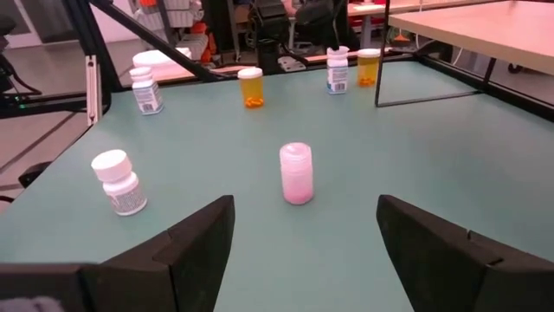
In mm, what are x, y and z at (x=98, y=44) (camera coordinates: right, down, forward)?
(-369, -231, 569)

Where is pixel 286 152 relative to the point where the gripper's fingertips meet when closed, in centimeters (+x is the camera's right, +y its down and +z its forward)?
(-0.3, -2.4, 17.1)

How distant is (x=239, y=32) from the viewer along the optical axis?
3547mm

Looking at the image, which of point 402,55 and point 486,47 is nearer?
point 486,47

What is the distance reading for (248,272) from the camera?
238 millimetres

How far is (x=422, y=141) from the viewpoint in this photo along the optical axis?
15.21 inches

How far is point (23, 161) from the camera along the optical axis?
2145mm

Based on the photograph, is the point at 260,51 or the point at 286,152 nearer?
the point at 286,152

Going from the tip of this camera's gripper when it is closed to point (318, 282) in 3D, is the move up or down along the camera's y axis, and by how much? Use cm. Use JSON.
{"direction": "down", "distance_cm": 8.2}

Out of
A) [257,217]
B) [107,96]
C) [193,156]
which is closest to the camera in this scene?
[257,217]

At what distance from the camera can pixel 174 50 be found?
0.60 metres

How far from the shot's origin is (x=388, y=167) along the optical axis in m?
0.34

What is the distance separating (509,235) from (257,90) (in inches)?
16.33

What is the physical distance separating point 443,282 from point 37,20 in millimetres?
5397

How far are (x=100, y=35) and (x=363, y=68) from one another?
541 millimetres

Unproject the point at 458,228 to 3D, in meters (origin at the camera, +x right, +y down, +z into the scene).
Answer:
(0.049, 0.019, 0.075)

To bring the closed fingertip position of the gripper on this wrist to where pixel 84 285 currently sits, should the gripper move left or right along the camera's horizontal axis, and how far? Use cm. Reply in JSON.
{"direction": "left", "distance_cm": 3.6}

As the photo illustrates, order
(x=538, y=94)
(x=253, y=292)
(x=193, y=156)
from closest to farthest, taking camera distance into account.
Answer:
(x=253, y=292)
(x=193, y=156)
(x=538, y=94)

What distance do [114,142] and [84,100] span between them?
0.26 metres

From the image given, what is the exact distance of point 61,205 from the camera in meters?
0.33

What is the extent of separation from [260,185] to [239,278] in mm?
124

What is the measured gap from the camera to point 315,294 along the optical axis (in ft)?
0.71

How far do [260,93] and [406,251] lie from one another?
47.4cm

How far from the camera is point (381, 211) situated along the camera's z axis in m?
0.10

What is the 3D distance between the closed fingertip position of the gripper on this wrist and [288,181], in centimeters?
18.1

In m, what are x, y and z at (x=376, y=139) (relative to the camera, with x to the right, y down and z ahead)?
(0.141, -0.025, 0.401)

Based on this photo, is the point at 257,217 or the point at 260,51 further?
the point at 260,51
